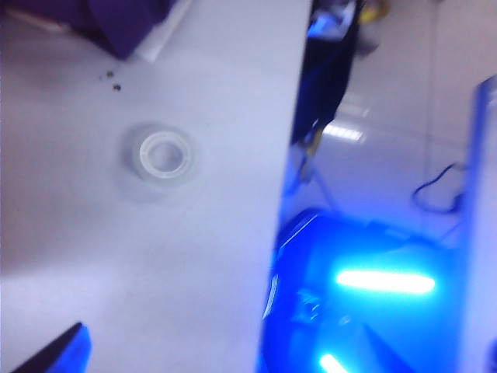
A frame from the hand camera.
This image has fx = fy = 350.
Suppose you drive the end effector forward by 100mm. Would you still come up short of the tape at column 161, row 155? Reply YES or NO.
YES.
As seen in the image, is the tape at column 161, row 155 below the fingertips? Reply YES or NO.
NO.
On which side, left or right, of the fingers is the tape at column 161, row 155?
Left.
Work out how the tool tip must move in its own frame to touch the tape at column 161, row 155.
Left: 67mm, down: 34mm, forward: 192mm.
